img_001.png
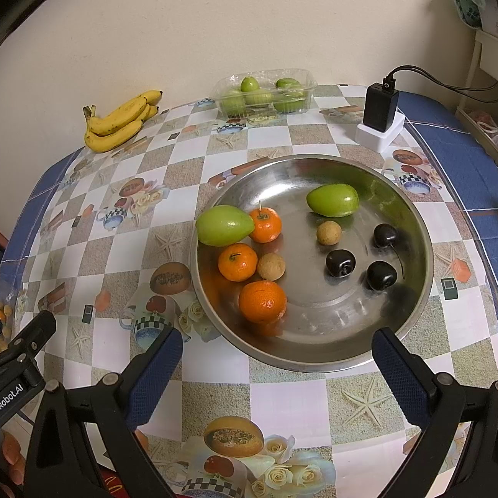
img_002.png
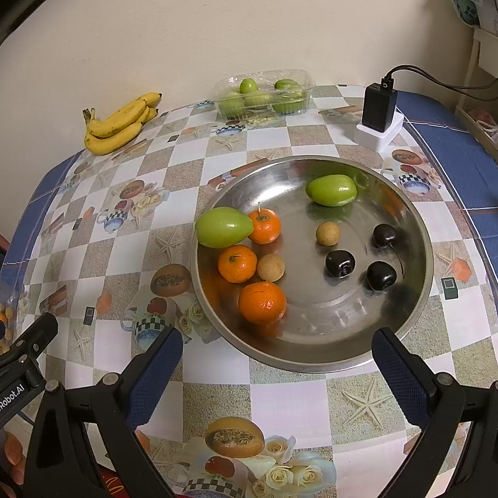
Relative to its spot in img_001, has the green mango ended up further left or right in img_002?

right

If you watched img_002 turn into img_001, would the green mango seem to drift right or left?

left

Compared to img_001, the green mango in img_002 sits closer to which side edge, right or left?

right

